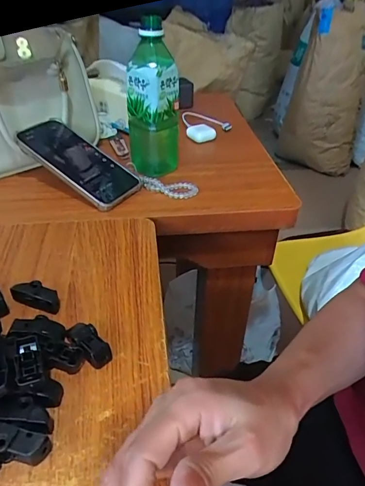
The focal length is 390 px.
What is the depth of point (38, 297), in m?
0.353
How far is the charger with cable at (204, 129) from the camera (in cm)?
73.4
